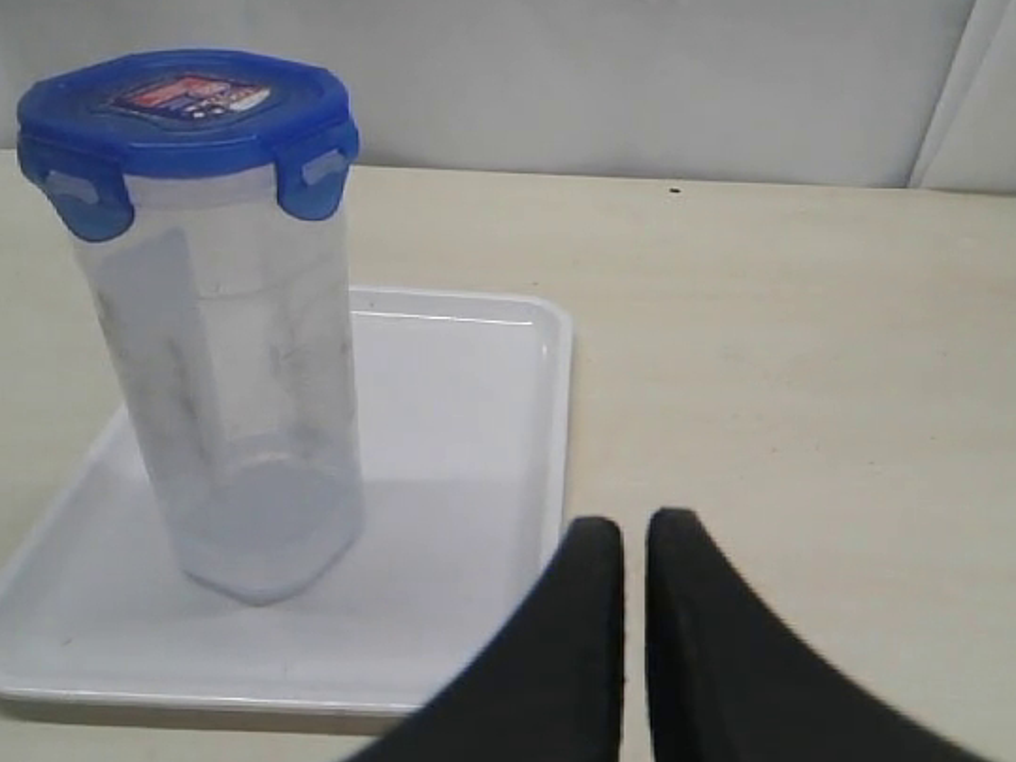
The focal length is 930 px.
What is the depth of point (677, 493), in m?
0.411
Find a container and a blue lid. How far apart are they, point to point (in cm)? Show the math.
Container: pixel (191, 166), depth ≈ 22.7 cm
Blue lid: pixel (174, 114), depth ≈ 24.1 cm
Difference across the image ≈ 2.0 cm
Depth difference = 24.1 - 22.7 = 1.4 cm
Total distance = √(difference across the image² + depth difference²) = √(2.0² + 1.4²) = 2.4 cm
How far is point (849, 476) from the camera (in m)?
0.429
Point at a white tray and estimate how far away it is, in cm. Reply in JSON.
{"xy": [462, 374], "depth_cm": 48.0}
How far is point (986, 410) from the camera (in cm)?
47.8
